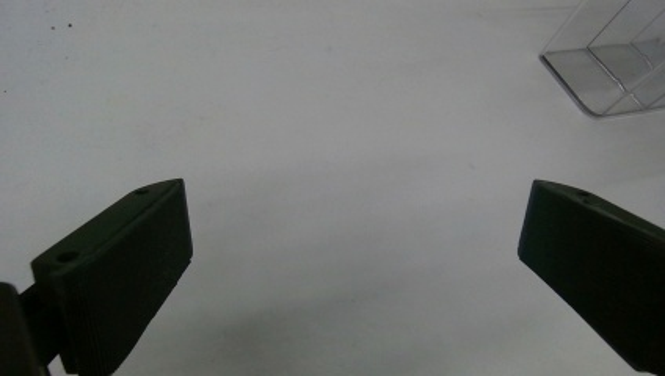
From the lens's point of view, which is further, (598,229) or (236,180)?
(236,180)

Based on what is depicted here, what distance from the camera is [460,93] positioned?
0.200 meters

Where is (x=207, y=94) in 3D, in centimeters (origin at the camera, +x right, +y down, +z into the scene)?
(-6.3, -4.7, 17.2)

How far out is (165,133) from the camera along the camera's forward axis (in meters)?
0.157

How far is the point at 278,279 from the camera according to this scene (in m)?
0.132

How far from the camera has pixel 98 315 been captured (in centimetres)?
6.0

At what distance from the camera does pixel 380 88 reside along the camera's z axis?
19.2 centimetres

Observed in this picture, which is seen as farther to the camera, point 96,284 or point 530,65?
point 530,65

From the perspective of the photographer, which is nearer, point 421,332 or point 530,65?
point 421,332

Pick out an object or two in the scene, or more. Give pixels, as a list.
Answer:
- clear box (609,66)

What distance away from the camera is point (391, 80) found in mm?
197

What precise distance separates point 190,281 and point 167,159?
57mm

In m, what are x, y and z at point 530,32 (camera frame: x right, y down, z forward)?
(0.143, -0.113, 0.243)

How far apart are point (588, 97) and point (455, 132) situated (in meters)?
0.099

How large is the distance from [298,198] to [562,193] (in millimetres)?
101

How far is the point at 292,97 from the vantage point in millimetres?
179

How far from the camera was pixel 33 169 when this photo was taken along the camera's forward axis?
139 mm

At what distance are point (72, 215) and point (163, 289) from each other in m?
0.081
